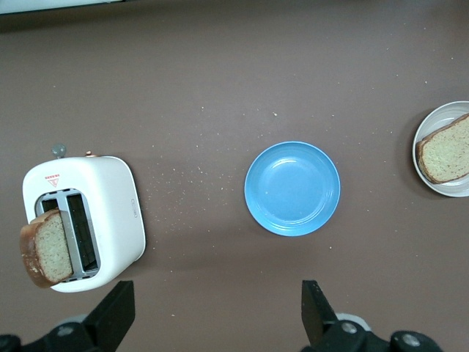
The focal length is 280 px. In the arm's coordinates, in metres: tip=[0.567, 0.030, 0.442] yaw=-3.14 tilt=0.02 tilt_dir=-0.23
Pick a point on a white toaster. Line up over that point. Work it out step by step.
White toaster: pixel (110, 198)
Going straight down, the gripper lands at: (237, 190)
Gap right in the image: about -0.213 m
Gap up in the image: about 0.007 m (as if seen from straight overhead; perspective puts the point's pixel below the landing spot)
Image right, in the arm's axes = (cos(yaw), sin(yaw)) = (cos(-3.14), sin(-3.14)) = (-1.000, -0.002)
Image up, in the arm's axes = (-sin(yaw), cos(yaw)) = (0.002, -1.000)
Move = gap right * image right + gap up * image up = -0.213 * (-1.000, -0.002) + 0.007 * (0.002, -1.000) = (0.213, -0.007) m
Goal = tip + move = (0.567, 0.030) + (0.213, -0.007) = (0.780, 0.023) m
Distance to move = sqrt(0.213^2 + (-0.007)^2) = 0.213 m
Lined up to begin with (within 0.02 m)? 0.213 >= 0.02, so no
